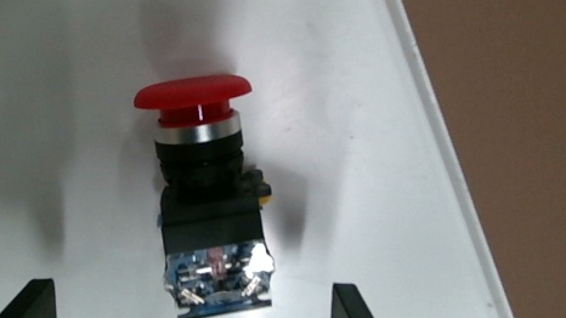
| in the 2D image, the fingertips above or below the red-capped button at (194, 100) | below |
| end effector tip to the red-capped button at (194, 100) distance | 68 millimetres |
